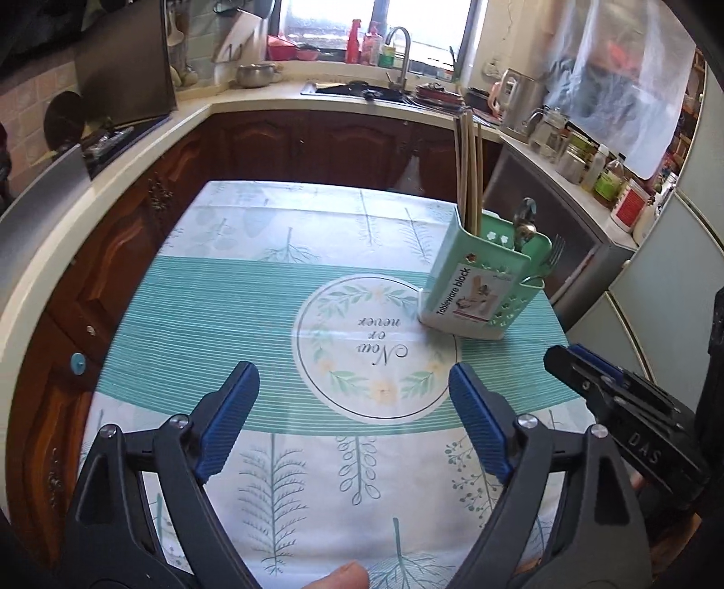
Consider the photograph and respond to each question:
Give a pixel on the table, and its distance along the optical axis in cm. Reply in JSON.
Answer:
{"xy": [190, 317], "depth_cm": 29.3}

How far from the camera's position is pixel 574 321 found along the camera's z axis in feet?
2.13

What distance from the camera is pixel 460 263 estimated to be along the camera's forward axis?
281mm

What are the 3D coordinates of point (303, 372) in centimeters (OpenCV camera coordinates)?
(-5.4, 8.8, 27.6)

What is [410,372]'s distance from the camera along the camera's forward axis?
290 millimetres

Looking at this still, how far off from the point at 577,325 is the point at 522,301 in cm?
55.1

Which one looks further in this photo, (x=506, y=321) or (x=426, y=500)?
(x=506, y=321)

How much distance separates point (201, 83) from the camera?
2.370ft

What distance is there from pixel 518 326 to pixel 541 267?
0.346ft

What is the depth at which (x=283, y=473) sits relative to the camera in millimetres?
201

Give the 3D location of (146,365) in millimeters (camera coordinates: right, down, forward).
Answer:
(-236, 89, 239)

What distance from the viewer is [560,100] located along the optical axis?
758 millimetres

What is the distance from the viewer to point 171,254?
350mm

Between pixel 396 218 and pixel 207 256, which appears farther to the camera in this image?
pixel 396 218

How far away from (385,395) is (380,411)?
0.02 meters

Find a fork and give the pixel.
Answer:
(553,252)

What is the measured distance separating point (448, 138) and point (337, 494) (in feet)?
3.52

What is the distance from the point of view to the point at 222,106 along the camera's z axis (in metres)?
0.70

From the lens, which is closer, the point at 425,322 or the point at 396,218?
the point at 425,322
